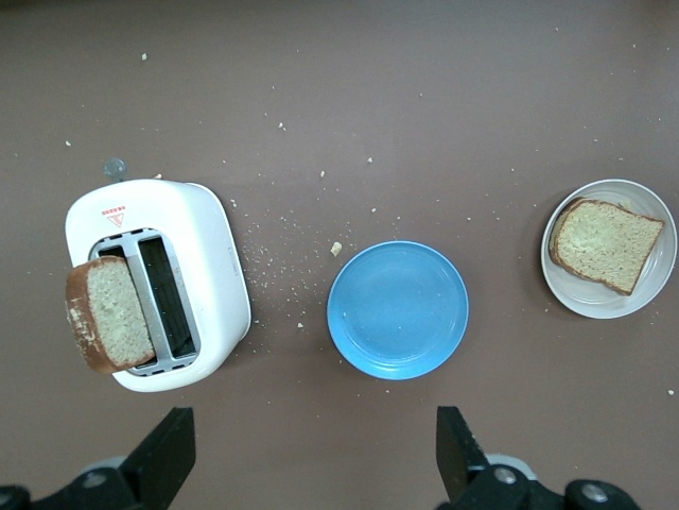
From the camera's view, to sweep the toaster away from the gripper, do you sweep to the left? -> yes
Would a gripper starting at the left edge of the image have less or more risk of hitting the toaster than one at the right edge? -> more
